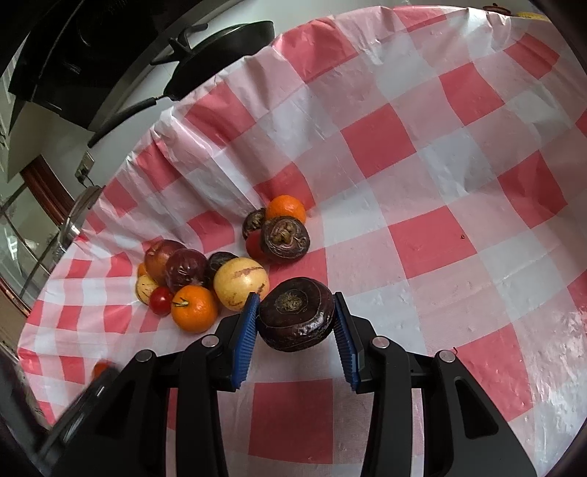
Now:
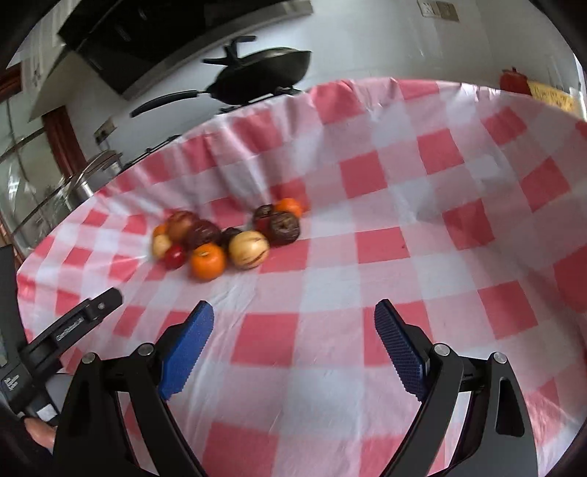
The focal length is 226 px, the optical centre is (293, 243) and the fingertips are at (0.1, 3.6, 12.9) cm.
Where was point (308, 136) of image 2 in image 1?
[289, 103]
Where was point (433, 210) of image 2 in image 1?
[485, 174]
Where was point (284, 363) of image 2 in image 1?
[322, 457]
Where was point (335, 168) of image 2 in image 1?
[337, 140]
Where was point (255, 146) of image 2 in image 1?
[220, 137]
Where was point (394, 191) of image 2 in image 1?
[427, 156]
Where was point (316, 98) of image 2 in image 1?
[286, 49]
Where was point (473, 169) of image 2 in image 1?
[520, 111]
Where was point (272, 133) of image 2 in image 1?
[237, 112]
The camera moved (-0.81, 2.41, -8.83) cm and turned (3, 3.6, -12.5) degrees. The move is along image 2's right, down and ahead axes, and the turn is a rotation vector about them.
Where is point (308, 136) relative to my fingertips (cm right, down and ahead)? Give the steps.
In image 1: (289, 103)
Lens distortion: too large to triangulate
Depth by eye ≈ 26.6 cm
Right of the camera ≈ 1.9 cm
Down from the camera ≈ -13.7 cm
From the fingertips = (right, down, depth) − fingertips = (1.9, -13.7, 26.6) − (0.1, 3.6, 12.9) = (1.8, -17.3, 13.7) cm
Between the fingers? no
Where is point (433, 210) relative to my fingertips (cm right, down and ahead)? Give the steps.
In image 1: (485, 174)
Lens distortion: too large to triangulate
Depth by eye ≈ 23.1 cm
Right of the camera ≈ 16.6 cm
Down from the camera ≈ -3.9 cm
From the fingertips = (right, down, depth) − fingertips = (16.6, -3.9, 23.1) − (0.1, 3.6, 12.9) = (16.5, -7.5, 10.2) cm
Between the fingers? no
